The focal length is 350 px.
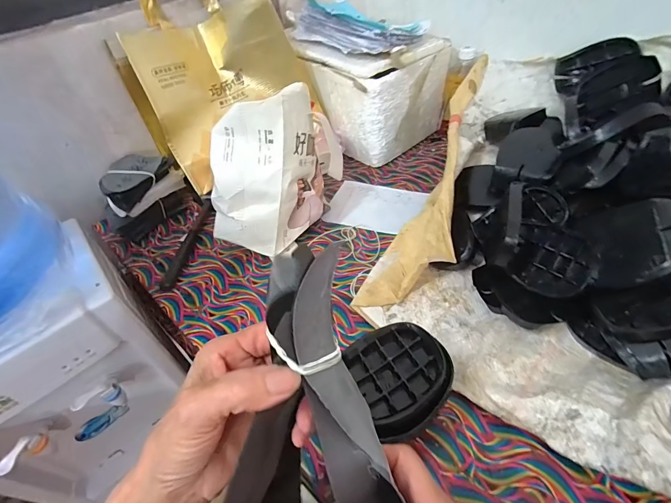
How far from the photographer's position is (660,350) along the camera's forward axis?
14.29 inches

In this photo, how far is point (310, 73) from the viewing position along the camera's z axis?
0.743m

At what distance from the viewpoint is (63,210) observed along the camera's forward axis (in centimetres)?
63.8

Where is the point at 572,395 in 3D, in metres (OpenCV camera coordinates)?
(0.264, 0.160, 0.385)

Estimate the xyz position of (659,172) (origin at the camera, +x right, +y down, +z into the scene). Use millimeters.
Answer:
(390, -95, 417)

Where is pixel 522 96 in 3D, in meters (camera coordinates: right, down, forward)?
(0.379, -0.314, 0.701)

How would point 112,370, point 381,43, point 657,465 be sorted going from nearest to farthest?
point 657,465, point 112,370, point 381,43

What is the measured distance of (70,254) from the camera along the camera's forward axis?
46.2 centimetres

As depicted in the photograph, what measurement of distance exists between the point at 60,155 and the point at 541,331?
0.827m

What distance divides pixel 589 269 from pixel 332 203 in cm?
43.8

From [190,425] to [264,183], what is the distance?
391mm

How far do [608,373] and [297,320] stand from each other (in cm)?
41.0

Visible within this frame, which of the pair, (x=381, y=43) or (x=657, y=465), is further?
(x=381, y=43)

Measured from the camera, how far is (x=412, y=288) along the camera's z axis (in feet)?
1.687

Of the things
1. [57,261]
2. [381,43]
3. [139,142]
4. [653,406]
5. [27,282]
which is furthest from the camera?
[139,142]

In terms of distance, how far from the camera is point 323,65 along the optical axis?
2.316ft

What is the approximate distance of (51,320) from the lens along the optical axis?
16.42 inches

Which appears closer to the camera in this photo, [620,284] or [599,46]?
[620,284]

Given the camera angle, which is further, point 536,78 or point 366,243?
point 536,78

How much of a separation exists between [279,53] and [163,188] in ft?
1.155

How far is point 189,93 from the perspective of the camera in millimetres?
657

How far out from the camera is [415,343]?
0.369 metres

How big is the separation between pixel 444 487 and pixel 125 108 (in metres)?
0.823
